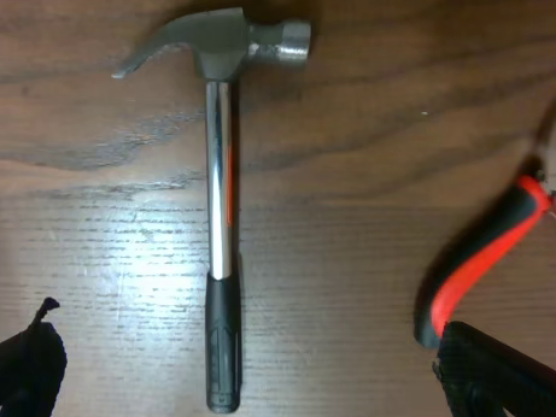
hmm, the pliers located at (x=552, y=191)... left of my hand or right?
Right
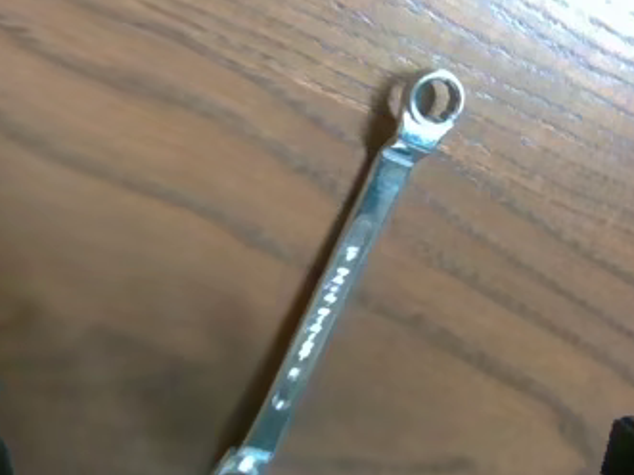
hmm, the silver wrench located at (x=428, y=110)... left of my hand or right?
Right
